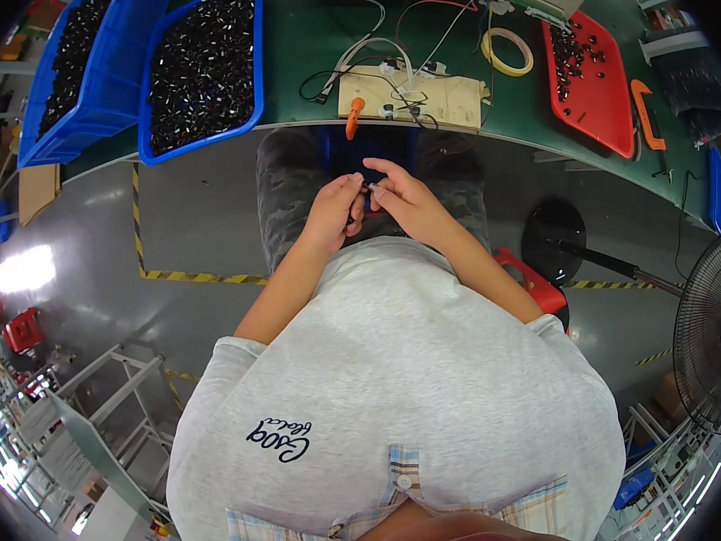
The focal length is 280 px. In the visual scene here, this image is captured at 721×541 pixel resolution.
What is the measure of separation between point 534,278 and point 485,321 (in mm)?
665

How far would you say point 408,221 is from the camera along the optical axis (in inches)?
14.09

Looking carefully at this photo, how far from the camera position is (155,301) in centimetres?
122.7

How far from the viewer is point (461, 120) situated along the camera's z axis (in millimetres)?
327

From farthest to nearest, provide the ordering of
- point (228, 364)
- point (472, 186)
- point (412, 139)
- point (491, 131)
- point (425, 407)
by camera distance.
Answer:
point (412, 139)
point (472, 186)
point (491, 131)
point (228, 364)
point (425, 407)

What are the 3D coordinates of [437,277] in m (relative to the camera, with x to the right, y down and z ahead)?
(0.111, 0.010, 0.387)

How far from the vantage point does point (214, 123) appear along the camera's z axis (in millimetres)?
316

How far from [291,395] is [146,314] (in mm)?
1566

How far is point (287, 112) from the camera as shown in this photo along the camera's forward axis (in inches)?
13.59

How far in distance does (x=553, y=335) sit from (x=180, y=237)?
4.677 ft

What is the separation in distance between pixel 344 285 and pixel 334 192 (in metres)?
0.138

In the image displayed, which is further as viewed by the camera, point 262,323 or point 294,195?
point 294,195

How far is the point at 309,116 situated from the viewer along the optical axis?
0.344 m

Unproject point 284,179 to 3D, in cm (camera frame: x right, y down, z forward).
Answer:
(-15.3, -18.5, 52.8)

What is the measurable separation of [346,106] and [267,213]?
0.294 metres

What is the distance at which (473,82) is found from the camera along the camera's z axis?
1.013ft

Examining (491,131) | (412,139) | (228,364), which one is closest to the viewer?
(228,364)

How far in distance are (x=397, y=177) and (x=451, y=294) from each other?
17.6 cm

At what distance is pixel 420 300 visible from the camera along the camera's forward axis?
32.4 cm

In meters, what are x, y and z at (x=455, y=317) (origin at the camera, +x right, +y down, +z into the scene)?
(0.114, 0.056, 0.315)

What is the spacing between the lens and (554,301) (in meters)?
0.677

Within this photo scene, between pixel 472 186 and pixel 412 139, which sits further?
pixel 412 139
